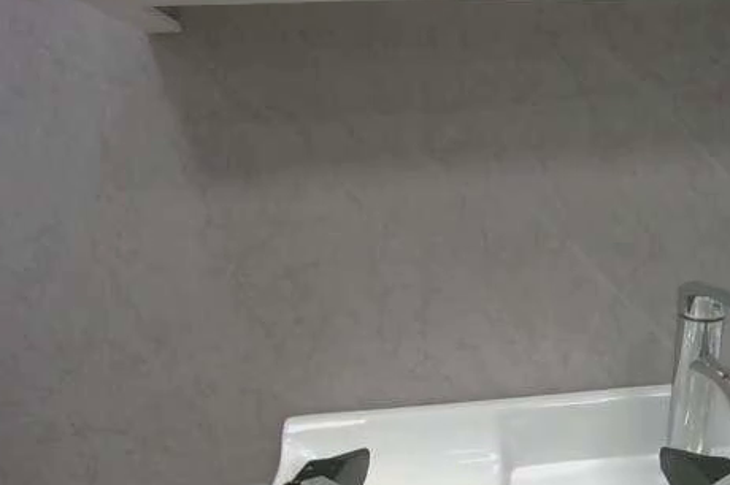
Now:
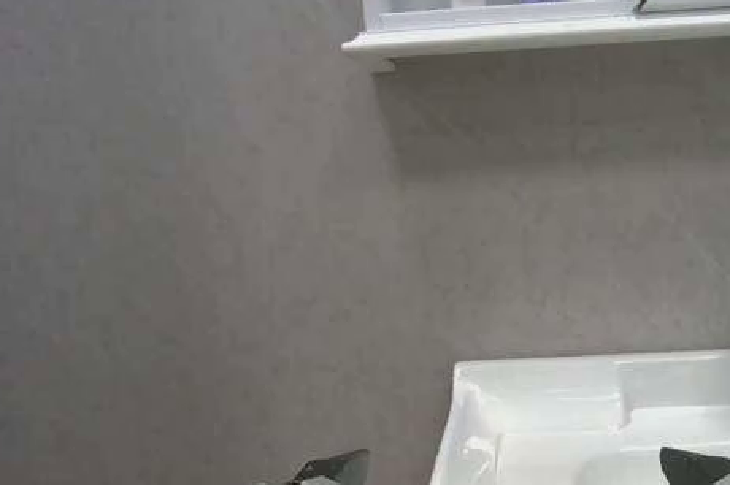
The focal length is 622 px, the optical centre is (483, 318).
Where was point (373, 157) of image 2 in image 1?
[159, 150]
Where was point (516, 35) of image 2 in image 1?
out of view
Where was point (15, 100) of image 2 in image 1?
out of view
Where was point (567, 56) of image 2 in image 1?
[415, 19]
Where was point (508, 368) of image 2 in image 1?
[355, 423]
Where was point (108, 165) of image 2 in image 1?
out of view
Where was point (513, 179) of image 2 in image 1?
[351, 181]
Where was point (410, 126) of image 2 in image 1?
[207, 108]
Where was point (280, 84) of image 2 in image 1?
[13, 45]
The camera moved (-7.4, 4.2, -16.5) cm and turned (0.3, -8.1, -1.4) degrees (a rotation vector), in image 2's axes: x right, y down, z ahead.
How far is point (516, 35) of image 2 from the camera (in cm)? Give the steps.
In image 1: out of view, so can't triangulate
Depth by eye ≈ 60.1 cm
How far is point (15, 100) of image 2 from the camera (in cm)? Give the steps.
In image 1: out of view, so can't triangulate
Depth by eye ≈ 76.0 cm
